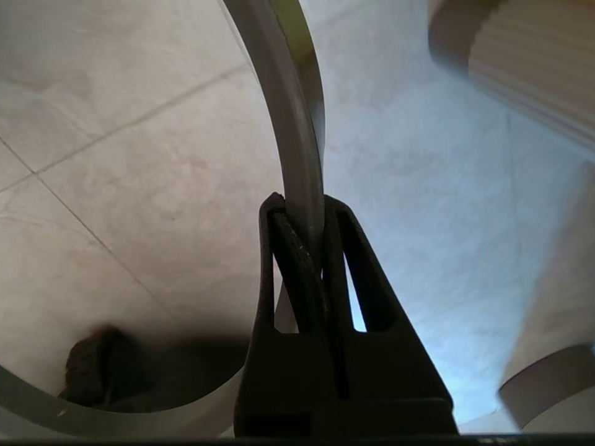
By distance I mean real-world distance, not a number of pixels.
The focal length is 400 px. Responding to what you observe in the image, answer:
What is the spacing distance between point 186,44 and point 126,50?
0.218 feet

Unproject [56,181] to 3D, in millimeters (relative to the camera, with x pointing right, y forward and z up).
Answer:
(-314, 497, 53)

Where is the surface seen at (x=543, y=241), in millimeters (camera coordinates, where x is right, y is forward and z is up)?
(460, 763, -36)

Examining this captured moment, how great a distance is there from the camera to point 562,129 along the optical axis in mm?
328

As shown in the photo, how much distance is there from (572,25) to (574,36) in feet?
0.037

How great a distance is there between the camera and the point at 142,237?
1.878 ft

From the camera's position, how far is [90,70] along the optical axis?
0.434m

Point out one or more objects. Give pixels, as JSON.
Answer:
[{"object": "hoop", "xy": [292, 123]}]

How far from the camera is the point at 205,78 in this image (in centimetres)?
46.7

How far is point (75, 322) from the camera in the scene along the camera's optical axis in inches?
25.01

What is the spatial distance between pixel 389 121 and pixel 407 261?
0.274 metres

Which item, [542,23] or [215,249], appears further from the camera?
[215,249]

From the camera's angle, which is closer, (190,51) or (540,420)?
(190,51)

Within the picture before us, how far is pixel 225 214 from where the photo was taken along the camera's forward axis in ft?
1.900

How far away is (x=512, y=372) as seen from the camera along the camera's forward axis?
1027mm

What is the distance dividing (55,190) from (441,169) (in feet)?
1.811

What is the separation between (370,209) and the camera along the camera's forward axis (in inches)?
24.93

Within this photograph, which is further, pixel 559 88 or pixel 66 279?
pixel 66 279
